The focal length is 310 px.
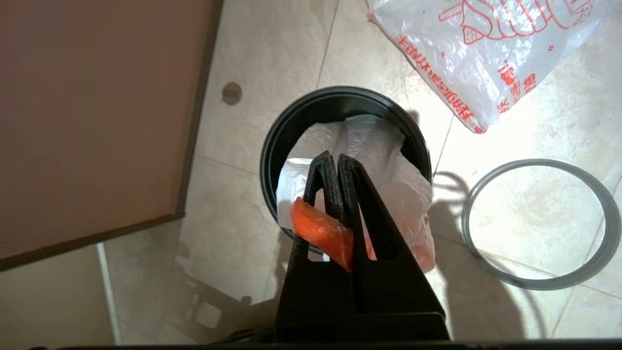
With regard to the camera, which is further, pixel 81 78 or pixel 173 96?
pixel 173 96

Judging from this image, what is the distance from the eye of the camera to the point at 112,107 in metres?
0.631

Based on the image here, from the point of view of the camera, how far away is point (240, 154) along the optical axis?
2.729 feet

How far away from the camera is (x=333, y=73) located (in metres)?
0.753

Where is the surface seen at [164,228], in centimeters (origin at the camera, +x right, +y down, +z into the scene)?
(-44.2, 15.6, 94.1)

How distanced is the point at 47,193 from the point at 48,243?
4.11 inches

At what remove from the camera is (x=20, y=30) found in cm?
46.3

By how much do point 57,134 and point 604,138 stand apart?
0.983 meters

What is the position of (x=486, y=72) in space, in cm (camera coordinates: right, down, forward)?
(30.0, -17.7, 52.7)

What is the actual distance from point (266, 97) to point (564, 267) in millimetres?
747

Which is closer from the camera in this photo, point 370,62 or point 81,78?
point 81,78

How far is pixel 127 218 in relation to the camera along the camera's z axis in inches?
29.16

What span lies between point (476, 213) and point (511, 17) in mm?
368

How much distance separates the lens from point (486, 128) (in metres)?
0.574

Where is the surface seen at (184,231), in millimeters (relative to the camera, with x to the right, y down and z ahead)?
(-368, 161, 913)

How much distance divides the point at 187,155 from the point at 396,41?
60.0cm

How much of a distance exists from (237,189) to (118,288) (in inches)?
22.17

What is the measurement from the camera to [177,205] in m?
0.876

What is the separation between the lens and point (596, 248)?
0.576m

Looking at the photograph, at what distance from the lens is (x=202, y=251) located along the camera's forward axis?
0.899 metres

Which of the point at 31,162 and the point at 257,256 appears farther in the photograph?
the point at 257,256
